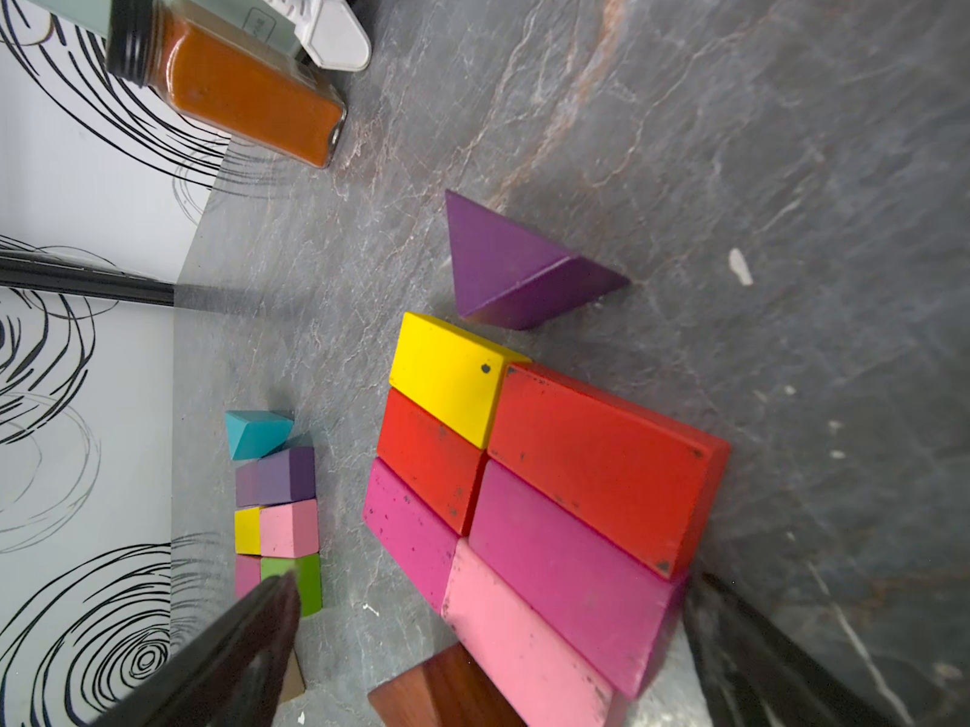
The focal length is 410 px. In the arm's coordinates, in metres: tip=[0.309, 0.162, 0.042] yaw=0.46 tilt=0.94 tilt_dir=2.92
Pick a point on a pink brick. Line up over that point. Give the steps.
Pink brick: at (550, 685)
Where the gripper would land: (553, 567)
Offset right in the image ≈ -0.002 m
Offset up in the image ≈ -0.028 m
Image right, in the arm's axes = (cos(yaw), sin(yaw)) = (cos(0.46), sin(0.46)) = (0.896, 0.444)
Image up, in the arm's axes = (-sin(yaw), cos(yaw)) = (-0.444, 0.896)
Move = offset right * image right + offset up * image up = -0.002 * (0.896, 0.444) + (-0.028) * (-0.444, 0.896) = (0.011, -0.026) m
Target = tip + move = (0.309, 0.162) + (0.011, -0.026) = (0.320, 0.136) m
Distance to move = sqrt(0.011^2 + (-0.026)^2) = 0.028 m
Lined up before moving (within 0.02 m)? 0.028 >= 0.02, so no
